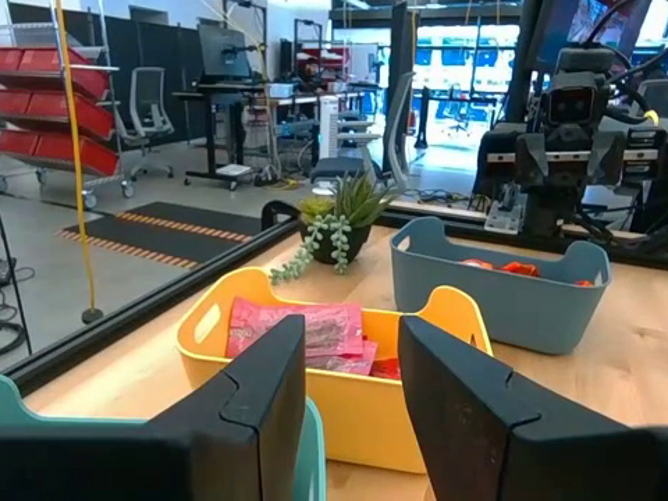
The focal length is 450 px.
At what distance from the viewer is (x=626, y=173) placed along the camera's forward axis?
0.507 m

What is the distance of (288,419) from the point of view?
0.247 ft

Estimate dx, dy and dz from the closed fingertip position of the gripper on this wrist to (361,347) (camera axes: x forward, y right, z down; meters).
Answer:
(0.243, 0.014, 0.055)

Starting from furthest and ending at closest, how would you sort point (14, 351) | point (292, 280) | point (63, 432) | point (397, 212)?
1. point (14, 351)
2. point (397, 212)
3. point (292, 280)
4. point (63, 432)

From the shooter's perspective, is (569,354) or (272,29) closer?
(569,354)

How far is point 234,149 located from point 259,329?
417.5 cm

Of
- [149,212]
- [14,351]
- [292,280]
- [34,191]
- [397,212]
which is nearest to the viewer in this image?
[292,280]

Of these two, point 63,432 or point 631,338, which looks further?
point 631,338

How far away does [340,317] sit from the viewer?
0.378 metres

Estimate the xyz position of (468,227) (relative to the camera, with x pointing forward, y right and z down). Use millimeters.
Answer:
(738, 217, -37)

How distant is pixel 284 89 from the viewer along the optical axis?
4113mm

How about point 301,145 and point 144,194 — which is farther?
point 301,145

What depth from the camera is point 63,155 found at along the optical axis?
11.157 ft

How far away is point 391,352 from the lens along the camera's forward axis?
384 millimetres

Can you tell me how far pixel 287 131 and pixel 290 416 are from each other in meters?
4.400

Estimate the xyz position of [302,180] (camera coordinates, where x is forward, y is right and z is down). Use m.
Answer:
(4.418, -0.311, -0.686)

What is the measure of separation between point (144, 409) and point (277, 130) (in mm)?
4155

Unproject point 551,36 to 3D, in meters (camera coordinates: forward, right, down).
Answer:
(0.933, 0.444, -0.437)

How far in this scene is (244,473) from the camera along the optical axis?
1.91 inches

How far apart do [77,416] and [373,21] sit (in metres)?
4.751

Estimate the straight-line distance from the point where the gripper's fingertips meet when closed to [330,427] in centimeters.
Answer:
18.3

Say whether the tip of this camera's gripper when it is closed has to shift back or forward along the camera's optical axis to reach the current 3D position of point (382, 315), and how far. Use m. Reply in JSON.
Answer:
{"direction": "forward", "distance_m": 0.272}

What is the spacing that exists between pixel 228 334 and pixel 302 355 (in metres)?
0.294

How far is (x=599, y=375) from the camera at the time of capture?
0.390m

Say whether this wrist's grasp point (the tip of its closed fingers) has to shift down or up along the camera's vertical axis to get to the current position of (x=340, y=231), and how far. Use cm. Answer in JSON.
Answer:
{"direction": "up", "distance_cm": 4.4}

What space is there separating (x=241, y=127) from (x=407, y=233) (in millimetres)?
4012

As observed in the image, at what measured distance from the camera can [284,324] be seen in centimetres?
9.5
